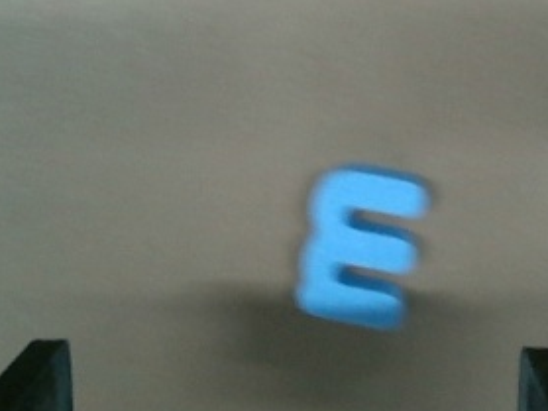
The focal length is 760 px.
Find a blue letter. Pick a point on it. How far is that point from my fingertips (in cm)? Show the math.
Where the fingertips would meet: at (296, 383), depth ≈ 16.4 cm
Blue letter: at (344, 242), depth ≈ 17.4 cm
Forward = object depth − fingertip depth = 17.4 − 16.4 = 1.0 cm
Right of the fingertips ≈ 1.0 cm
Down from the fingertips ≈ -2.9 cm
Straight-line distance = √(forward² + right² + down²) = √(1.0² + 1.0² + (-2.9)²) = 3.2 cm
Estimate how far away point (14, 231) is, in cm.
18.9
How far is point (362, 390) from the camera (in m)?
0.19
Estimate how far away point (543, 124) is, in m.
0.17
